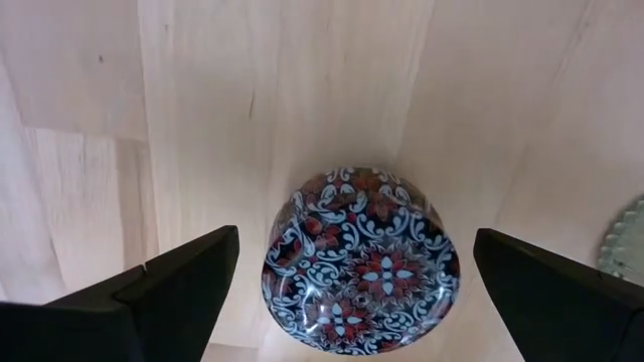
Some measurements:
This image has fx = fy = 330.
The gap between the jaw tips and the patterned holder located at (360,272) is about 15 millimeters.
